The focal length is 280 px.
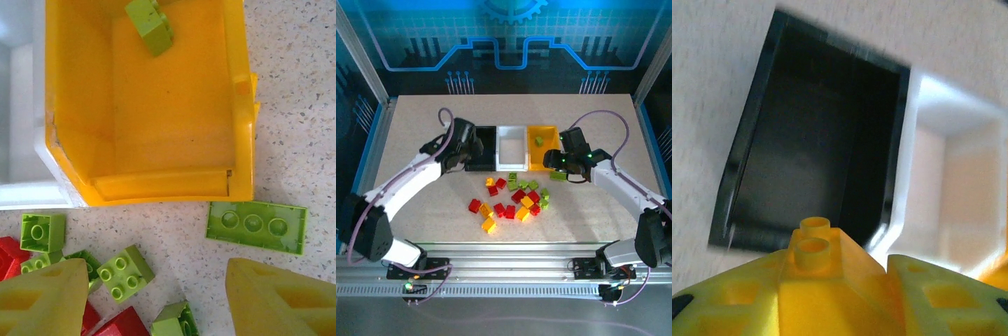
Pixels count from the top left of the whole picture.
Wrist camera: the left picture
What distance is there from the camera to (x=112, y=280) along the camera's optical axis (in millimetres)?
208

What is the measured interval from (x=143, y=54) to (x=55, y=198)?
141 mm

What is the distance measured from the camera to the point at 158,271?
0.720ft

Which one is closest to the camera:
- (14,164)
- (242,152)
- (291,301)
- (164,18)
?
(291,301)

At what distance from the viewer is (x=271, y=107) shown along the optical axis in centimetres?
20.7

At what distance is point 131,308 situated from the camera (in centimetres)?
21.9

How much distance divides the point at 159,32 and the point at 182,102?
55 millimetres

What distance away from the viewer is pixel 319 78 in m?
0.199

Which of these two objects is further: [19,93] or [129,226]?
[19,93]

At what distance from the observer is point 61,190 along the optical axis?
19.7 cm

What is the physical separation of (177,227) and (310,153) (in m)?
0.111

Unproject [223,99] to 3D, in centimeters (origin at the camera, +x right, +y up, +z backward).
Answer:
(4.2, 5.2, -21.3)

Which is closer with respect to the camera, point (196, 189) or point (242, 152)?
point (242, 152)

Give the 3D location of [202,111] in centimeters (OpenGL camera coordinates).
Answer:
(2.6, 4.5, -21.7)

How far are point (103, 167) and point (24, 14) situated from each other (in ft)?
0.508

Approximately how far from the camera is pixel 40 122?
0.167 m

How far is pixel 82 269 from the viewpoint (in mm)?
85
